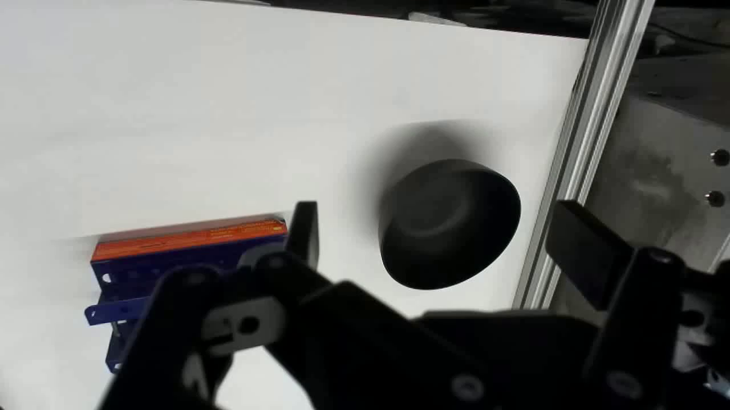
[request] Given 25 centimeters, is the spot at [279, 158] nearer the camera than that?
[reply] No.
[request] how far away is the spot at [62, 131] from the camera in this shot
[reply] 36.1 centimeters.
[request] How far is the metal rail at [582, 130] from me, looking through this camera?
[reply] 48.6 centimeters.
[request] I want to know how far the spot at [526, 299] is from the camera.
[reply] 60.0 centimeters.
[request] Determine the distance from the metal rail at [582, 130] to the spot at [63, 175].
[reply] 53.8 centimeters.
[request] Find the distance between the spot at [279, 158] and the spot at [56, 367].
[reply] 34.1 centimeters.
